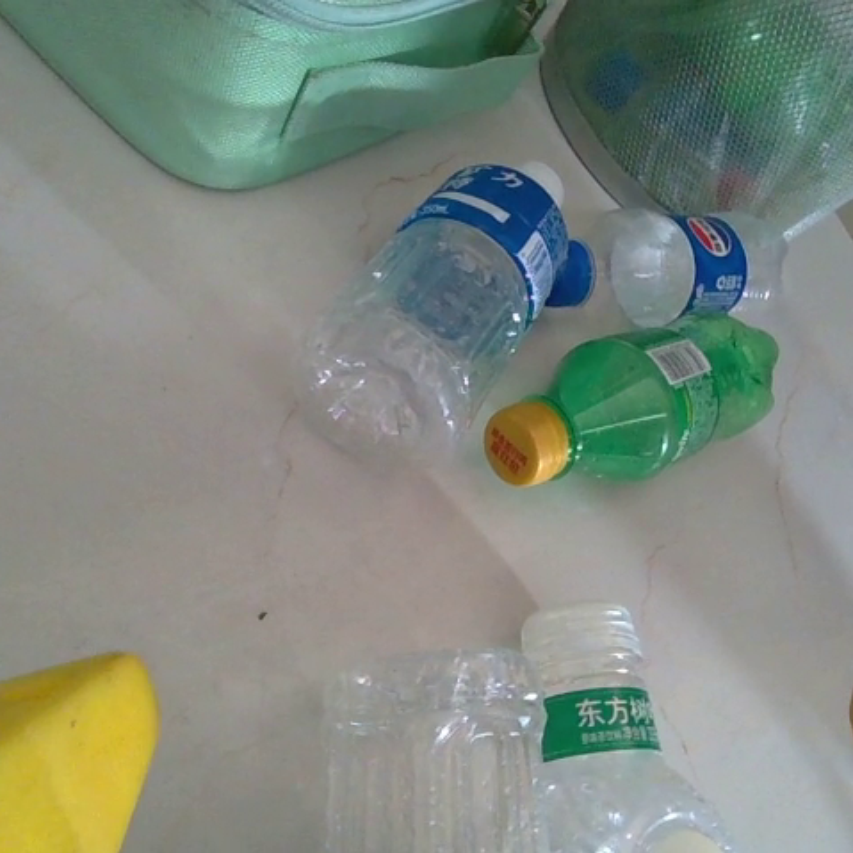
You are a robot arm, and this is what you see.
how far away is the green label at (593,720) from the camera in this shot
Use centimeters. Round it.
21 cm.
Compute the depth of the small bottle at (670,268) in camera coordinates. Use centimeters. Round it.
33 cm.
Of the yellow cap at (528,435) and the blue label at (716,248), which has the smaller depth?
The yellow cap.
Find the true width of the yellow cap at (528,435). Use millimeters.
31 mm.
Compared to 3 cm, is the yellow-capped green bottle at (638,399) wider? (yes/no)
Yes.
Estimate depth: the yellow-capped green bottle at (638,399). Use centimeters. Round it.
27 cm.
